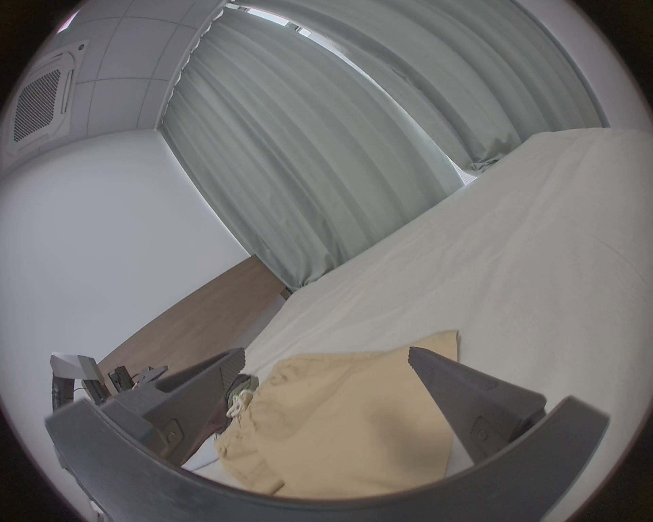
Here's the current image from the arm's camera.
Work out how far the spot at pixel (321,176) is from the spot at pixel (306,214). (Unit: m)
0.261 m.
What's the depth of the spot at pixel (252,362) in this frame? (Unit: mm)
667 mm.
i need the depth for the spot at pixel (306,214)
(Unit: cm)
113.8 cm.
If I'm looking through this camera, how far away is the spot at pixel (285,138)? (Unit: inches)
37.4 in.
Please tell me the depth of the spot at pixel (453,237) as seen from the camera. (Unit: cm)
42.7 cm.
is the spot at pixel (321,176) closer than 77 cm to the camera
No.
